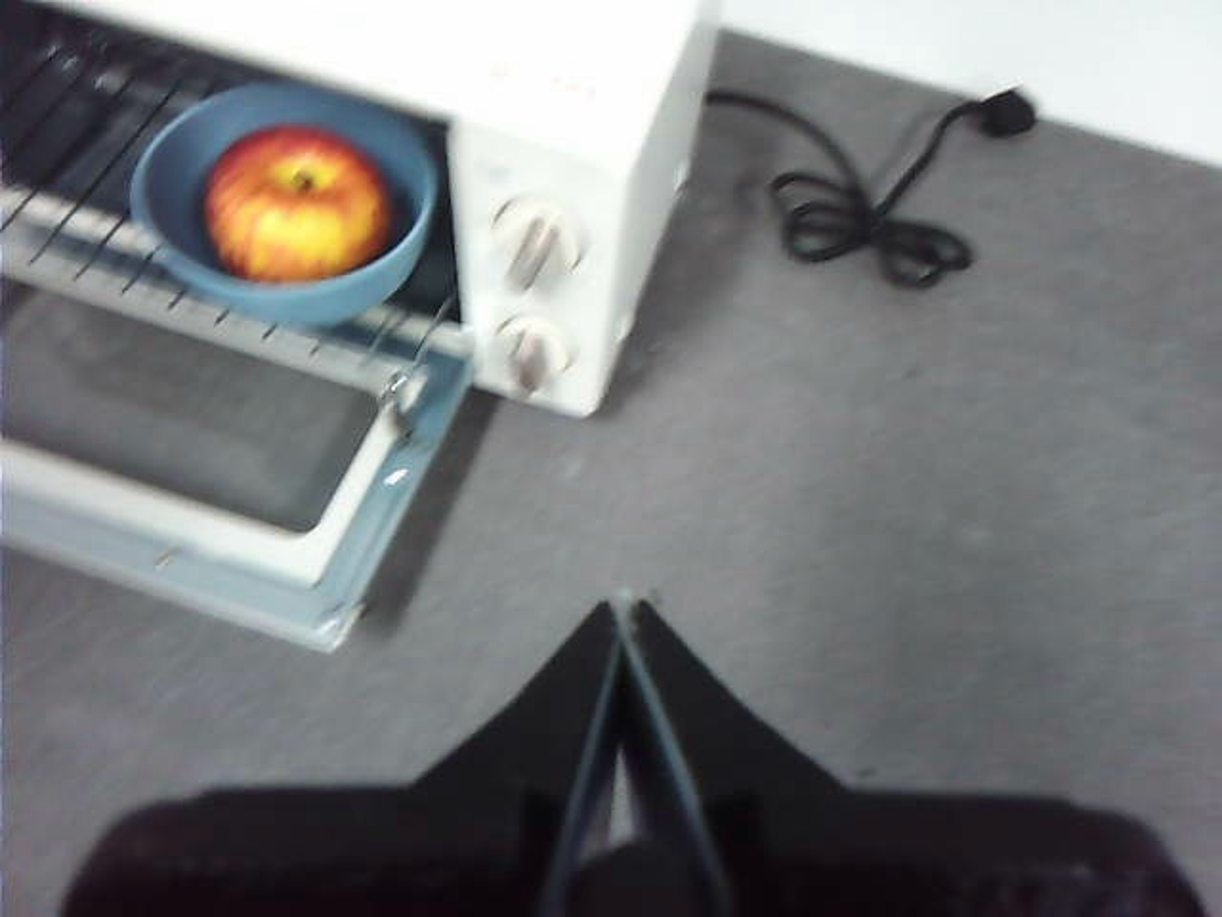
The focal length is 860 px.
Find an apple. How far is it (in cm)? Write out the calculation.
Location: (296, 201)
Endpoints: (205, 208), (390, 198)
Apparent span = sqrt((390 - 205)^2 + (208 - 198)^2) = 185 px
Physical span: about 7.7 cm
Distance from the camera = focal length * physical span / apparent span = 860 * 7.7 / 185 = 35.8 cm
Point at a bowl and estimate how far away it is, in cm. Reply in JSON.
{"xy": [373, 258], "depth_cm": 37.7}
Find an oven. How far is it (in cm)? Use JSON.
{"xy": [575, 98], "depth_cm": 31.4}
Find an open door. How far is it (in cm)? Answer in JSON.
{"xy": [231, 537], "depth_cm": 39.5}
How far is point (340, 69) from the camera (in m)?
0.305
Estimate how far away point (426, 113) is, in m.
0.316
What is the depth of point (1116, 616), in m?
0.471
